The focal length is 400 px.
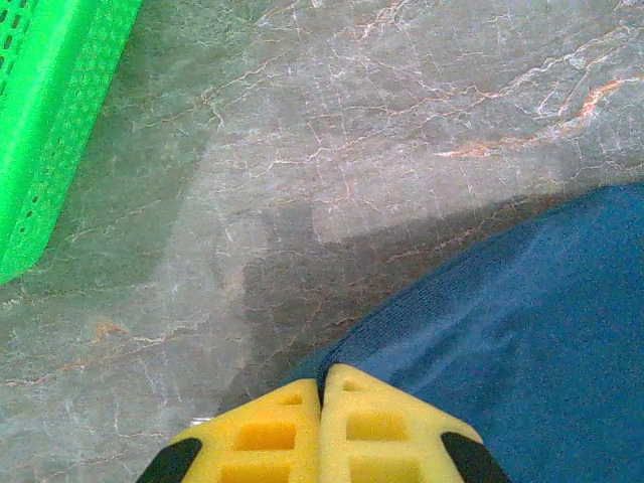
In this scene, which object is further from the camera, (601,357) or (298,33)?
(298,33)

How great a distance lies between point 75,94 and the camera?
0.551 ft

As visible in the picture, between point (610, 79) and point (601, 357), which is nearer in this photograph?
point (601, 357)

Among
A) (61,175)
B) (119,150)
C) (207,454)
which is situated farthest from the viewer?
(119,150)

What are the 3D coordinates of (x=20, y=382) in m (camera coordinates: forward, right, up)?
(0.222, -0.168, -0.080)

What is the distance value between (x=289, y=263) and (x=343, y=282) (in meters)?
0.034

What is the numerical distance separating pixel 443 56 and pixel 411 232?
105 mm

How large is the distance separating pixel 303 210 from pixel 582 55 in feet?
0.630

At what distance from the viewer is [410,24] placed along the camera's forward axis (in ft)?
0.746

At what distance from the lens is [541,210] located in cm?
23.8

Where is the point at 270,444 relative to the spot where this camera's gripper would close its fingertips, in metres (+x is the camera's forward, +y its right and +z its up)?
(-0.021, -0.010, -0.003)

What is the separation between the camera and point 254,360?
23.1 centimetres

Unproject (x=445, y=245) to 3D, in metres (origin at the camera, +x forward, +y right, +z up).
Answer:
(0.235, 0.076, -0.002)

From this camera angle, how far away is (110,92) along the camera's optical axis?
217mm

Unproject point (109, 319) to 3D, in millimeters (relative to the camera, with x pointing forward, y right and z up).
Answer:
(224, -118, -44)

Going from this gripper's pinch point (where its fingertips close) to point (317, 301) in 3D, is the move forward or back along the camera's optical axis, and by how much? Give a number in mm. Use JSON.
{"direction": "forward", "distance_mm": 138}

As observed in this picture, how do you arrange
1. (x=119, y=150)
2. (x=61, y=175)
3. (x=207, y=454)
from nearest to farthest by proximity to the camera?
1. (x=207, y=454)
2. (x=61, y=175)
3. (x=119, y=150)

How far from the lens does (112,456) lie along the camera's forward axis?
0.228m

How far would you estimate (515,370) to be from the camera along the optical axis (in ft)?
0.625

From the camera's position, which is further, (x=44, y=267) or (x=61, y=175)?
(x=44, y=267)

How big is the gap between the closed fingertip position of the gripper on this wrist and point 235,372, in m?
0.151

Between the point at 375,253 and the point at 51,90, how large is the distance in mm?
170

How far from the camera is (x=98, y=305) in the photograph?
223 millimetres

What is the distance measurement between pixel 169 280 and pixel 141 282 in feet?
0.052

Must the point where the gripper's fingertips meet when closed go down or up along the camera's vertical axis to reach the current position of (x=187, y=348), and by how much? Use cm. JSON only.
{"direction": "down", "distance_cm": 2.7}

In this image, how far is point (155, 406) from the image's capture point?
0.228 meters

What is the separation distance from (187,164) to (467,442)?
0.665 ft
